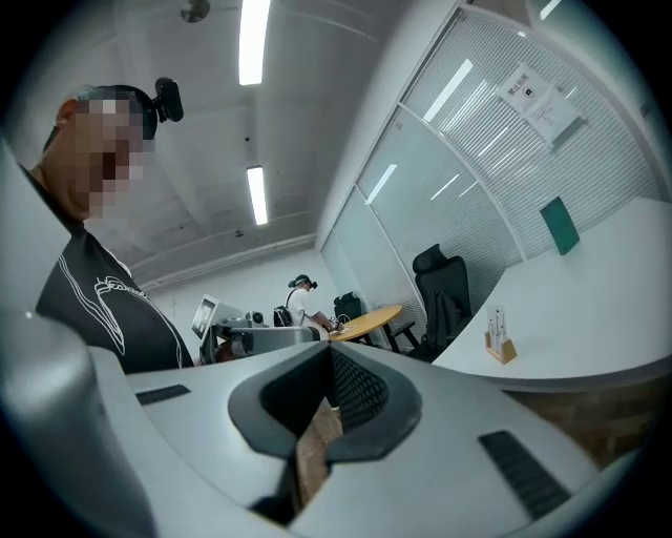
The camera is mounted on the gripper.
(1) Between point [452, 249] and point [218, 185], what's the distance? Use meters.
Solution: Around 3.681 meters
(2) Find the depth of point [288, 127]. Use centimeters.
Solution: Around 200.0 centimeters
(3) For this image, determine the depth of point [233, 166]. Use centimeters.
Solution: Around 223.5 centimeters
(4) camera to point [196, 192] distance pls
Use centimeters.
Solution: Around 228.1 centimeters
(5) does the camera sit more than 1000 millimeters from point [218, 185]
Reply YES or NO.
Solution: YES
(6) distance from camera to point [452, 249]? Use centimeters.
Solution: Around 116.8 centimeters
